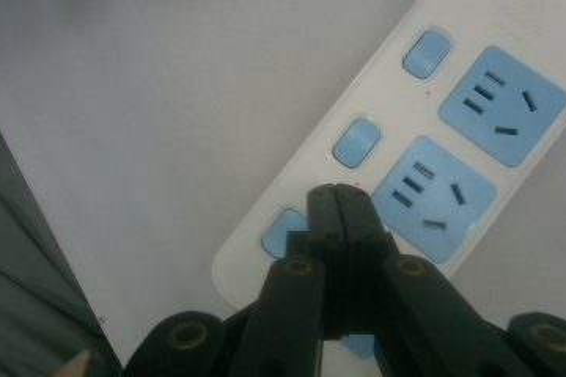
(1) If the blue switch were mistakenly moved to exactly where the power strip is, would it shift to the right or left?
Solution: right
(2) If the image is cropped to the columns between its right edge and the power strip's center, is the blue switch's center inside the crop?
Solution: no
